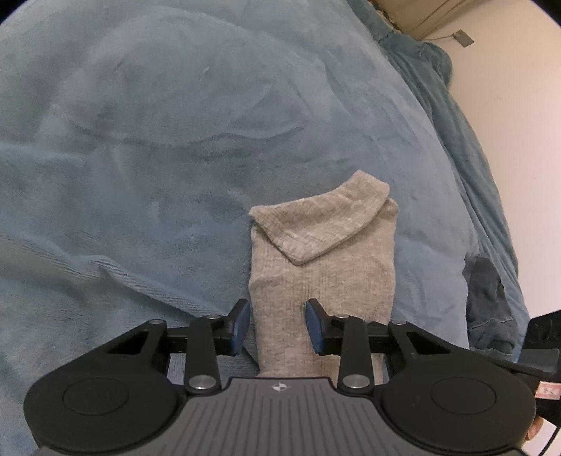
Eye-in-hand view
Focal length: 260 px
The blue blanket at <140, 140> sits sixteen centimetres from the camera.
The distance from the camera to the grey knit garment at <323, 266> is seventeen centimetres.
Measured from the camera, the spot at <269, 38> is twenty-eight centimetres away.
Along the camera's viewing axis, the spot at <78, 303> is twelve centimetres out.
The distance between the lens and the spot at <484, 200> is sixty-six centimetres.
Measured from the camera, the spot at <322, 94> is twenty-eight centimetres away.
